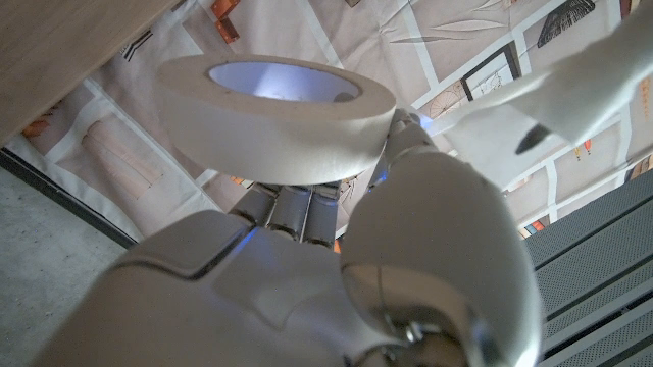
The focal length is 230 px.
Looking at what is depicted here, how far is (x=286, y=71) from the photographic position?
0.480 ft

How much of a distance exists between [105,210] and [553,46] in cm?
97.8

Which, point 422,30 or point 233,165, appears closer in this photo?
point 233,165

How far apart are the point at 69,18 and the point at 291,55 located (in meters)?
0.277

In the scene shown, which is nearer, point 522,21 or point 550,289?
point 522,21

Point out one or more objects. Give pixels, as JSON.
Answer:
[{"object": "tape roll", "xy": [272, 115]}]

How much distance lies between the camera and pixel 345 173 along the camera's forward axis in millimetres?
98

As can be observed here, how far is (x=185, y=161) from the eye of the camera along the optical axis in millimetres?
466

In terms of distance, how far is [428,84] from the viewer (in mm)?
457

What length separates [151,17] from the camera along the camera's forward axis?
1.146 ft

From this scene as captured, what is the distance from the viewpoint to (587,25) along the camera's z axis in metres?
0.448

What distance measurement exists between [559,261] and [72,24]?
183.6cm

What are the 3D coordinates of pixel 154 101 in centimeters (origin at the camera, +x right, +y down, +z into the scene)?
(-32.3, -15.3, 41.5)

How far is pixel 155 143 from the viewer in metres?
0.443

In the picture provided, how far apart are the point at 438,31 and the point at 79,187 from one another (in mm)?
759

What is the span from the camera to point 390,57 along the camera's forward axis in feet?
1.415

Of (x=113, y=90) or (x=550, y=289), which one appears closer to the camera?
(x=113, y=90)

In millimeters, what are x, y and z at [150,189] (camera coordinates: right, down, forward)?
(-378, -5, 476)
